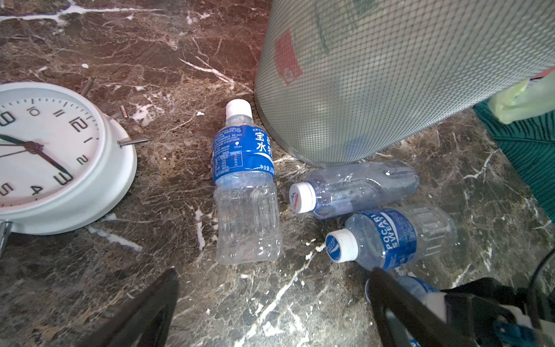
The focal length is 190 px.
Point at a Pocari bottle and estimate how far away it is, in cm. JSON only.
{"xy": [390, 236], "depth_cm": 20.5}
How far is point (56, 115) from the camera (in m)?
0.16
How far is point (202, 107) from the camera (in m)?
0.26
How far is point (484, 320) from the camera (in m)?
0.14
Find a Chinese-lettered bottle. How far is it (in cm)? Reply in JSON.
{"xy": [245, 182], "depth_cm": 17.9}
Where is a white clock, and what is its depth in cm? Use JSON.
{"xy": [50, 155], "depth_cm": 15.3}
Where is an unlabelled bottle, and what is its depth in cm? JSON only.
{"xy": [355, 189], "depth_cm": 22.5}
